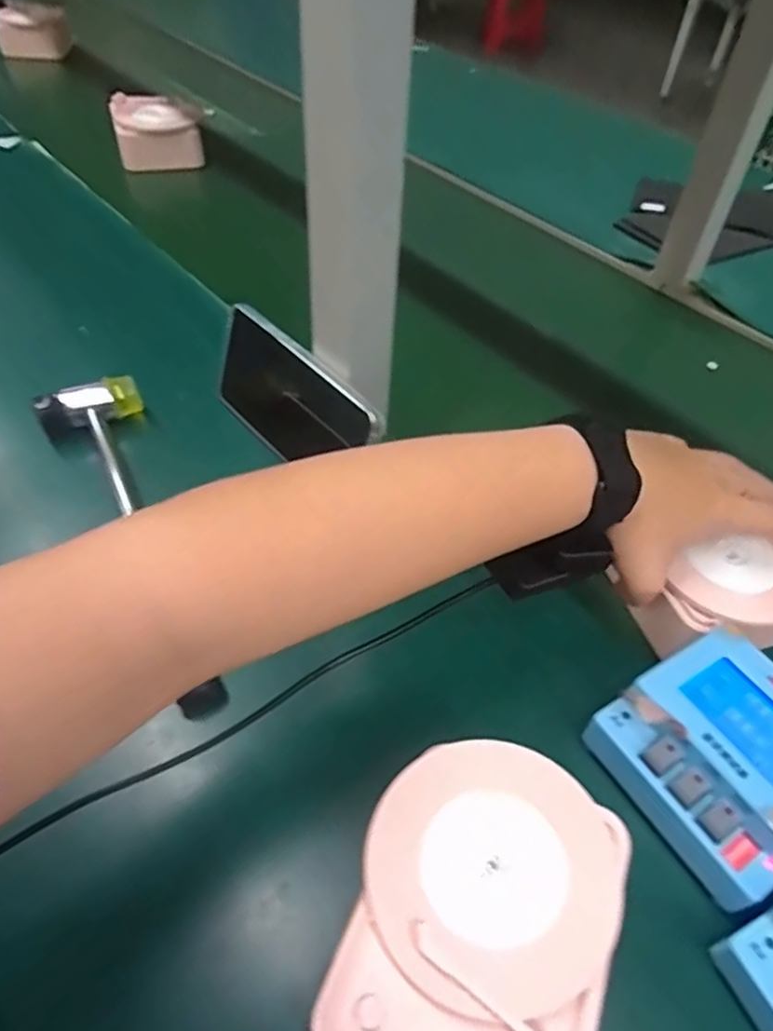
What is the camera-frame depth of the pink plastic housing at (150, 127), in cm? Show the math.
Opposite edges: (114, 132), (200, 132)
True size across the line of sight ≈ 10.9 cm
Size in the image = 200 - 114 = 86 px
Focal length ≈ 650 px
Distance = focal length × true size / size in the image = 650 × 10.9 / 86 = 82.4 cm
